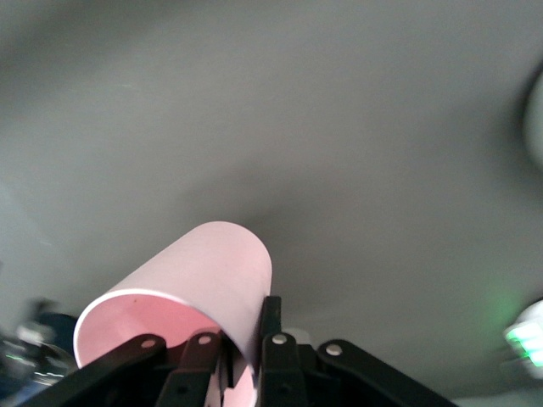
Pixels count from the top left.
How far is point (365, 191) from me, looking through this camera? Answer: I'd say 56.4 cm.
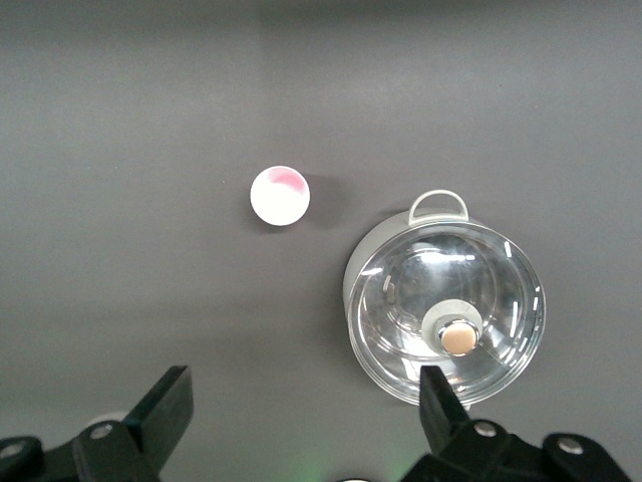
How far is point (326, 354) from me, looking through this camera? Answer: I'd say 61.5 cm.
